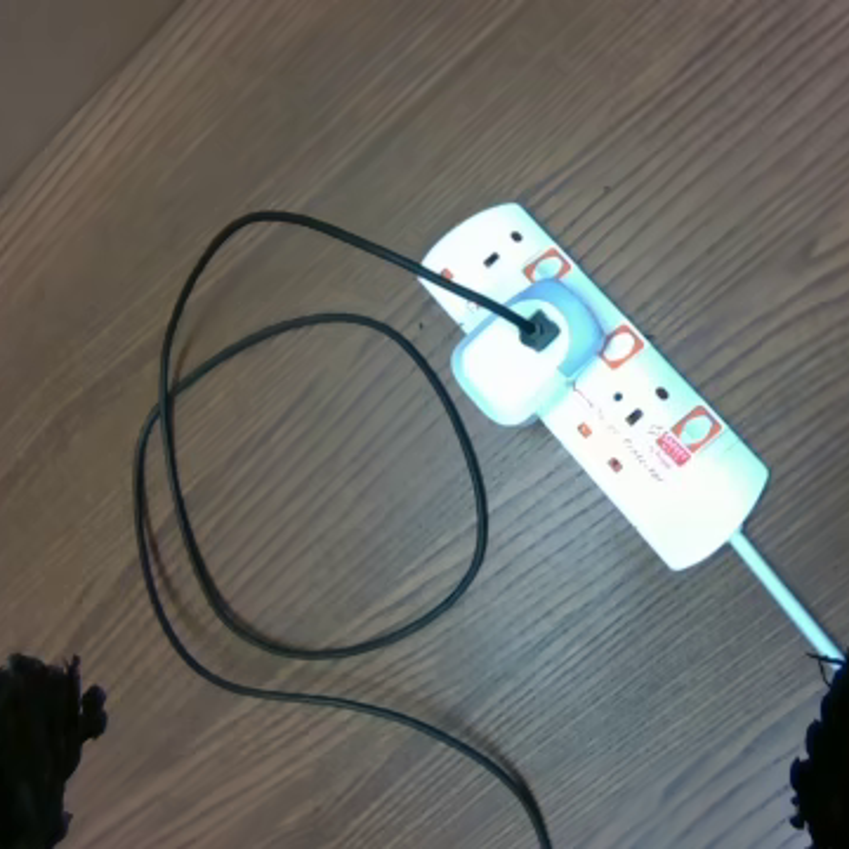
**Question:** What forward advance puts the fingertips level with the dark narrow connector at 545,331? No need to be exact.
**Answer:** 255 mm

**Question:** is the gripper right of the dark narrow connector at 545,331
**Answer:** nope

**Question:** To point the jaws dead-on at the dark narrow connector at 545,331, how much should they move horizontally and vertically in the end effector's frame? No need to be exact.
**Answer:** right by 39 mm, down by 34 mm

